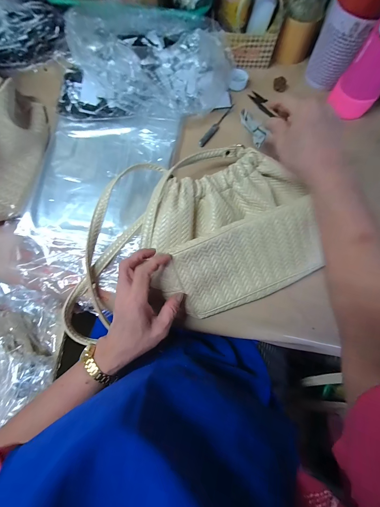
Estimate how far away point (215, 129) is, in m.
0.44
